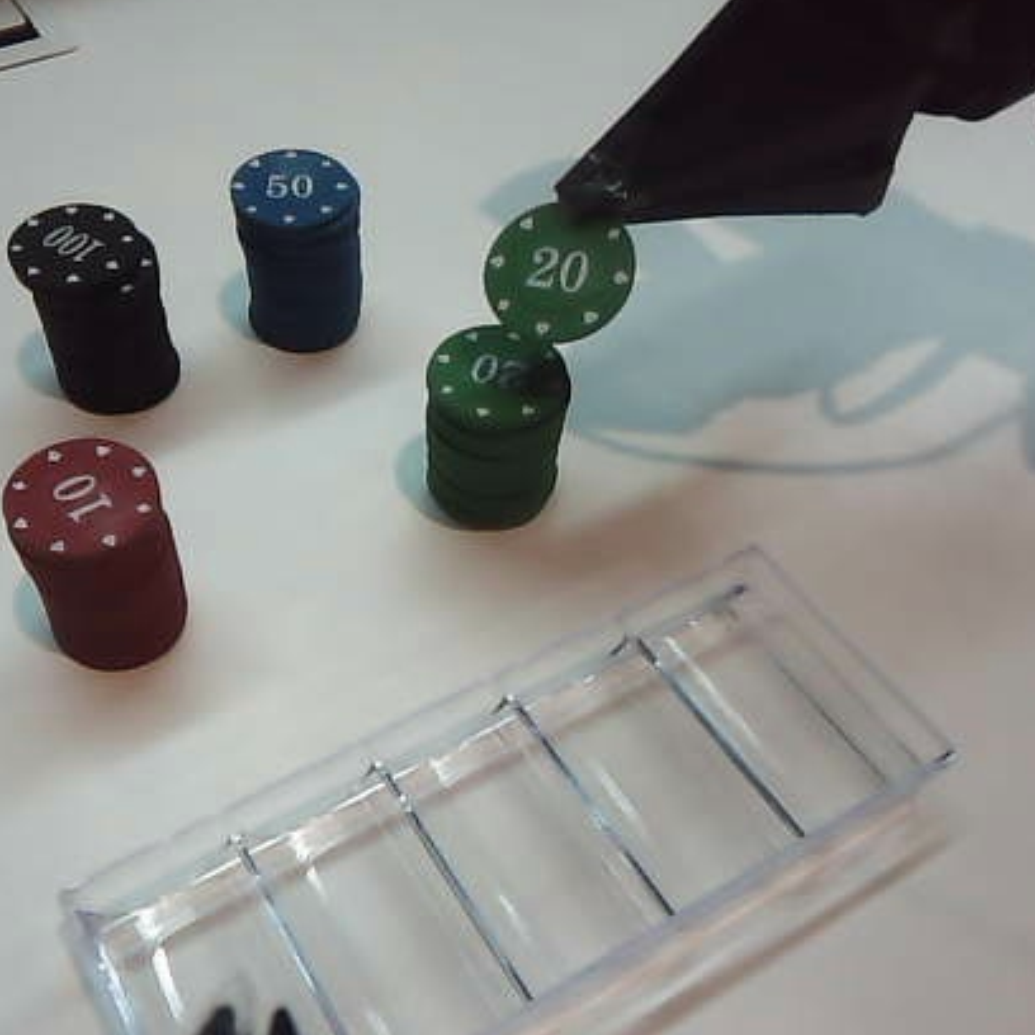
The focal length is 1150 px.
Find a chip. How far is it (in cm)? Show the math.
Location: (561, 277)
Opposite edges: (489, 255), (624, 298)
Size in the image = √((624 - 489)² + (298 - 255)²) = 142 px
Real size ≈ 3.7 cm
Distance from the camera = focal length · real size / size in the image = 1150 · 3.7 / 142 = 30.0 cm
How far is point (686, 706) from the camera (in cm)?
31.6
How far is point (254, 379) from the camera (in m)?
0.386
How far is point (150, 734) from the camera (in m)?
0.308
